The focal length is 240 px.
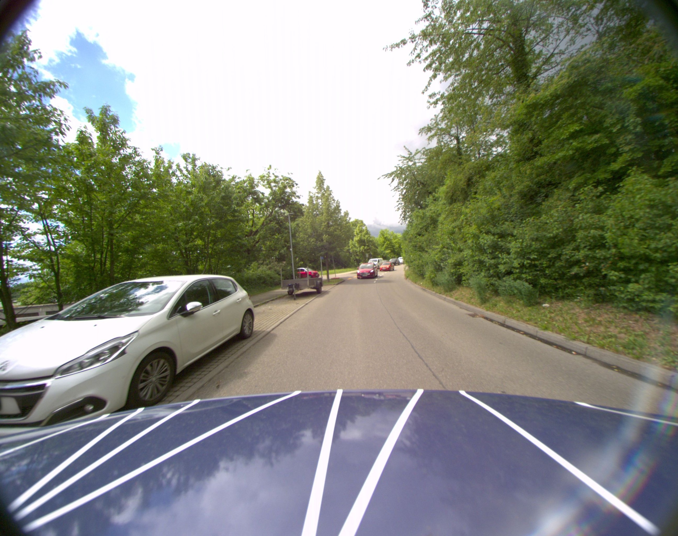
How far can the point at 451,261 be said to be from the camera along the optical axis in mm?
10161

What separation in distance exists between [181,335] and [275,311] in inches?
235

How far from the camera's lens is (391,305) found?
999 centimetres

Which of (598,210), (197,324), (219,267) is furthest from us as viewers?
(219,267)

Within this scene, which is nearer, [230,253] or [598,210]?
[598,210]

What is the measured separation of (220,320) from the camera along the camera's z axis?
13.8ft

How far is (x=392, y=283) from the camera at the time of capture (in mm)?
20020

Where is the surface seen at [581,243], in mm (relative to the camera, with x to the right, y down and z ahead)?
(4405, -497, 4353)

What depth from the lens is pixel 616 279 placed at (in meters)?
4.16

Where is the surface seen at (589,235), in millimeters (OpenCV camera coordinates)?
(4644, -652, 4438)

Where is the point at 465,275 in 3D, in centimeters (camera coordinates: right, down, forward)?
(460, 16, 874)

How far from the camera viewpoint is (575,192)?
492 cm

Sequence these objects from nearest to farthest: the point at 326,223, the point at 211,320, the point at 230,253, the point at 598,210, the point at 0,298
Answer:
1. the point at 211,320
2. the point at 598,210
3. the point at 0,298
4. the point at 230,253
5. the point at 326,223

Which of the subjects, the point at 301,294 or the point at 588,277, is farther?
the point at 301,294

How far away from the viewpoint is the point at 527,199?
7094 millimetres

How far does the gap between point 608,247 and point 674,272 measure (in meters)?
0.78

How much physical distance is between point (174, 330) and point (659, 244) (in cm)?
701

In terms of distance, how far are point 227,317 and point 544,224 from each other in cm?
707

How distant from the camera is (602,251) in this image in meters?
4.22

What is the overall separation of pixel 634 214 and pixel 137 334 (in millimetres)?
6827

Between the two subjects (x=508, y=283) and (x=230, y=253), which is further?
(x=230, y=253)

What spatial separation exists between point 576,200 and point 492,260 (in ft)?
7.88

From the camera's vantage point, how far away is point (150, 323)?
121 inches
